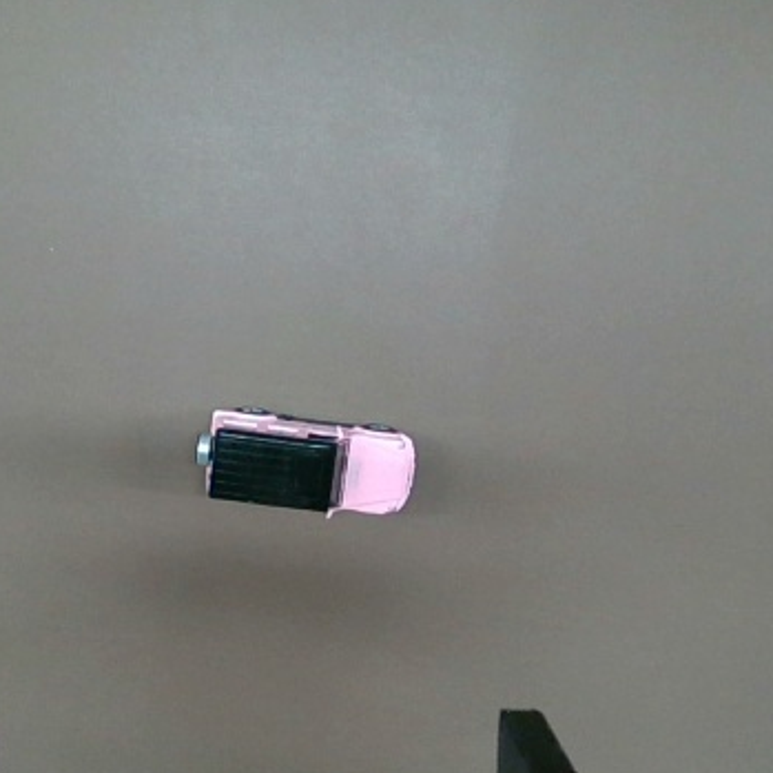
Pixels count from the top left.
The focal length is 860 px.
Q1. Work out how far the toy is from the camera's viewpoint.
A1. 0.489m

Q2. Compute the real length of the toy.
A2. 0.128m

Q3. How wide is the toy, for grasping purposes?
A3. 0.051m

